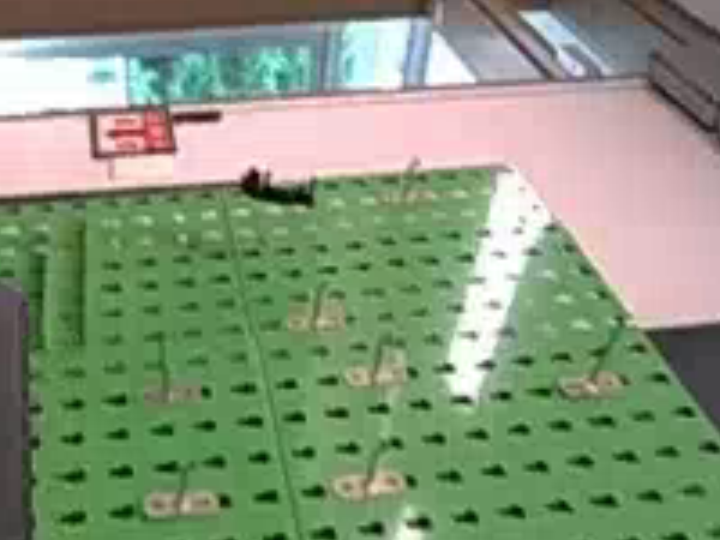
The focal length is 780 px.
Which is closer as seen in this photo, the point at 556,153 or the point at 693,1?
the point at 556,153

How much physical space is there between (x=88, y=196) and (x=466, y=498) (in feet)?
2.336

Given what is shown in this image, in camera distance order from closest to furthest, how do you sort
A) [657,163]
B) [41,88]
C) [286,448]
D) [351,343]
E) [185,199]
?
[286,448]
[351,343]
[185,199]
[657,163]
[41,88]

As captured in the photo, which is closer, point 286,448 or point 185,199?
point 286,448

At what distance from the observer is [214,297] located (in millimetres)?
1028

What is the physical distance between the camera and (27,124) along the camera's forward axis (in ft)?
5.139

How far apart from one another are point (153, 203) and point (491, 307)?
0.517 m

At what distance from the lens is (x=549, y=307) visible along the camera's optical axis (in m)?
1.093

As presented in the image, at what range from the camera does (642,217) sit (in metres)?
1.429

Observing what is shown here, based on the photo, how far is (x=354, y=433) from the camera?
886mm

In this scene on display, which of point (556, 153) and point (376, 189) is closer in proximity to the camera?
point (376, 189)

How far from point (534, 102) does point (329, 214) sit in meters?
0.754

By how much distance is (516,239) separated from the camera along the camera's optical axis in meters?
1.198

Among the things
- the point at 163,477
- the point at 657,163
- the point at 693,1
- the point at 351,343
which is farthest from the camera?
the point at 693,1

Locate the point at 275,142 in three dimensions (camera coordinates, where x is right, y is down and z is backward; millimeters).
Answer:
(-174, -258, -1563)

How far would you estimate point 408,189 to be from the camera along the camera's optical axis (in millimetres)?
1273

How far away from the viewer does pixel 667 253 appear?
1349 millimetres

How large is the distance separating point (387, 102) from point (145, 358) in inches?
38.54

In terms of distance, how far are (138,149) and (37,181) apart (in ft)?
0.713

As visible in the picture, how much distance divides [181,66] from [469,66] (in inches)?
51.08

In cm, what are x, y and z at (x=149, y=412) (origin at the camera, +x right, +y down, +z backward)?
(-24.1, 16.4, -86.7)

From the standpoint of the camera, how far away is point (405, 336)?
1014 millimetres

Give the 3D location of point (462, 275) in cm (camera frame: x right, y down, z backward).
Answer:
(13.5, 0.7, -112.0)
